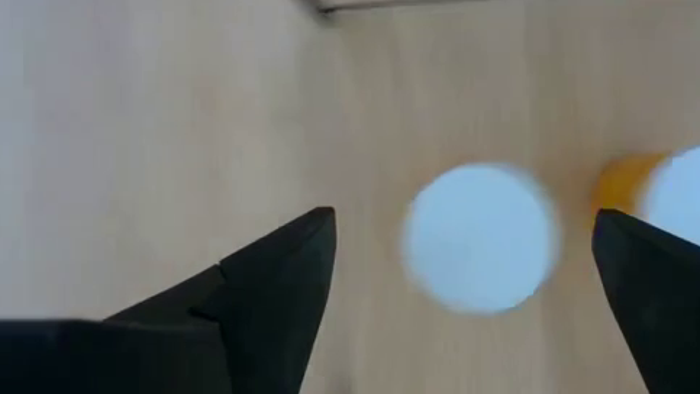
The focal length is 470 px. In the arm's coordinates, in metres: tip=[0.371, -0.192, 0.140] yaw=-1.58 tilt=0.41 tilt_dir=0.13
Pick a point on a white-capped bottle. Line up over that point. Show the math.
White-capped bottle: at (478, 238)
Spot straight below the gripper: (461, 224)
Gap right in the image ≈ 0.005 m
Gap up in the image ≈ -0.004 m
Image right, in the arm's axes = (cos(yaw), sin(yaw)) = (cos(-1.58), sin(-1.58)) = (-0.009, -1.000)
Image up, in the arm's axes = (-sin(yaw), cos(yaw)) = (1.000, -0.009)
Move = gap right × image right + gap up × image up = 0.005 × (-0.009, -1.000) + (-0.004) × (1.000, -0.009) = (-0.004, -0.005) m
Target = tip + move = (0.371, -0.192) + (-0.004, -0.005) = (0.367, -0.197) m
Length of the move = √((-0.004)² + (-0.005)²) = 0.006 m
Lined up before the move (within 0.02 m)? 0.006 < 0.02, so yes
